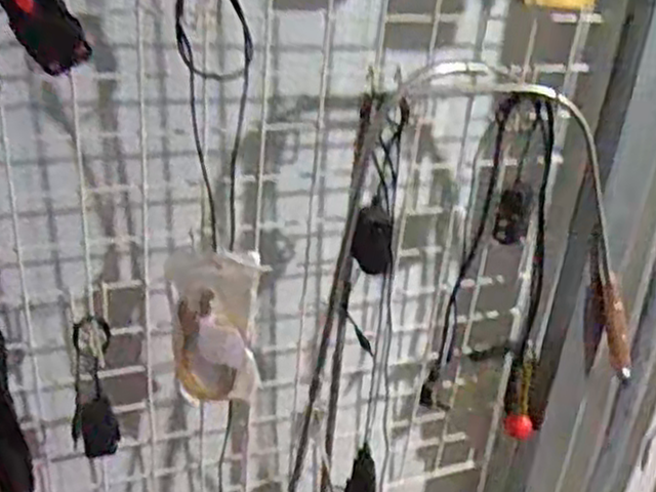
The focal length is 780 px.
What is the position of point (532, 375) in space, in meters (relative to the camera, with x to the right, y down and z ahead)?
(0.225, 0.143, 0.856)

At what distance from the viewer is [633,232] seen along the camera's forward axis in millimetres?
785

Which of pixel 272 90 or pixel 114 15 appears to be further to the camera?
pixel 272 90

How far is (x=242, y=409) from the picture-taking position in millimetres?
749

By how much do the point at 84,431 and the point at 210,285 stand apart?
17.1 centimetres

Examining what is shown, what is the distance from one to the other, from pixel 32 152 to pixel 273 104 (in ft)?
0.655

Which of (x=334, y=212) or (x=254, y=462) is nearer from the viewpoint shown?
(x=334, y=212)

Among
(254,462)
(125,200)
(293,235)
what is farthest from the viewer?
(254,462)

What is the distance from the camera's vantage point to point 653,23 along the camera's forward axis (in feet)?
2.207

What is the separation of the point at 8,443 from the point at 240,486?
28.2 centimetres

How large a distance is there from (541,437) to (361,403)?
0.749ft

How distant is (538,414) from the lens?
88.6cm

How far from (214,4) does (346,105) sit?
0.545 feet

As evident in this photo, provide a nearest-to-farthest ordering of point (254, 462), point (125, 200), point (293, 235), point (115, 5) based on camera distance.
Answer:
point (115, 5)
point (125, 200)
point (293, 235)
point (254, 462)

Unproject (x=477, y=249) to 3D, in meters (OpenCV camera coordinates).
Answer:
(0.143, 0.004, 0.751)

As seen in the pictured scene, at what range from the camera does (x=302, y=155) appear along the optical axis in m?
0.707

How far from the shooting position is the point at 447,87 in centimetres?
72.5

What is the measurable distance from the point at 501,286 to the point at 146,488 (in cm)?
42.6

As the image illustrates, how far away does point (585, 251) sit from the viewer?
2.583 feet

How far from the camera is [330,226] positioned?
0.751 m

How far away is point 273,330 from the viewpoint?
0.782 meters

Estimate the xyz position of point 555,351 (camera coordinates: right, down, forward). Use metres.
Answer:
(0.245, 0.114, 0.842)
